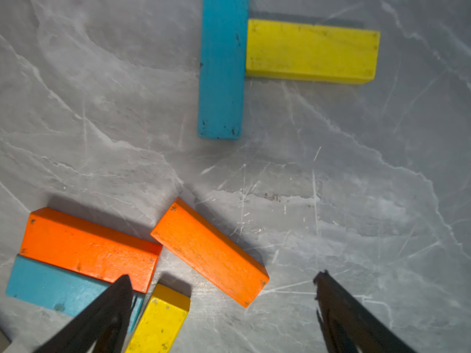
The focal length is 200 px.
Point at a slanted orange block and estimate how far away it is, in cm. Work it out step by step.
Location: (209, 252)
Endpoints: (163, 215), (258, 292)
Span in the image = √((258 − 163)² + (292 − 215)²) = 122 px
Actual span ≈ 8.9 cm
Distance = focal length × actual span ÷ span in the image = 200 × 8.9 ÷ 122 = 14.6 cm
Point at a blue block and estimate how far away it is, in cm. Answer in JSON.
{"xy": [221, 69], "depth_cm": 12.9}
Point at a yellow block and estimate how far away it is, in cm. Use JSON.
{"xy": [311, 50], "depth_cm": 13.2}
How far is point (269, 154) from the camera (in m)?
0.152
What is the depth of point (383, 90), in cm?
15.3
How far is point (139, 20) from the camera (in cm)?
13.8
